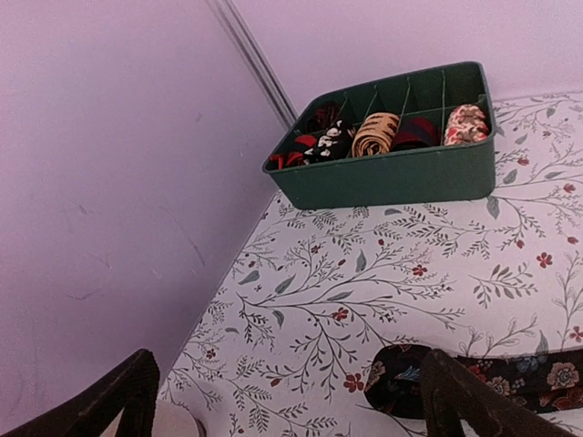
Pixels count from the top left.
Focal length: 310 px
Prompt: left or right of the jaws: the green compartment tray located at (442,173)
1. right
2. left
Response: 1.

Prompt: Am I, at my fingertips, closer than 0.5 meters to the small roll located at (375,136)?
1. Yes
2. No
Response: 1.

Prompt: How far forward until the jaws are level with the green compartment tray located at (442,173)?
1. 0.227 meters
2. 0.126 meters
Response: 1.

